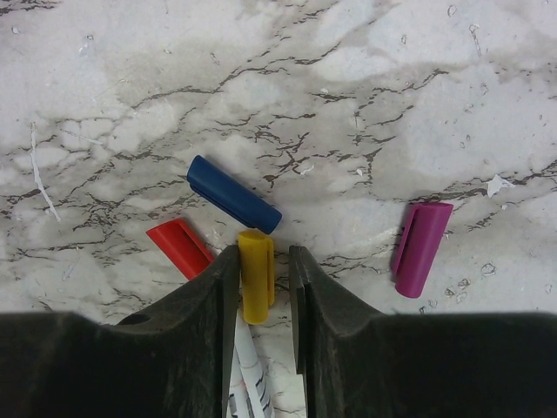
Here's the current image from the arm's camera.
- lens-to-marble table @ [365, 104] distance: 5.2 inches
- d(the purple cap @ [421, 246], the marble table @ [365, 104]): 2.4 inches
- point-to-point distance the yellow cap @ [257, 274]–the blue cap @ [233, 193]: 1.4 inches
